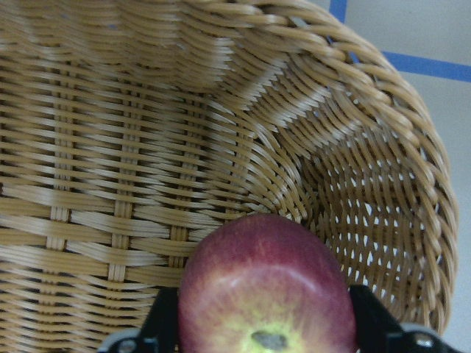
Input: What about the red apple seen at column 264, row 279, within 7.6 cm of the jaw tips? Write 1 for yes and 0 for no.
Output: 1
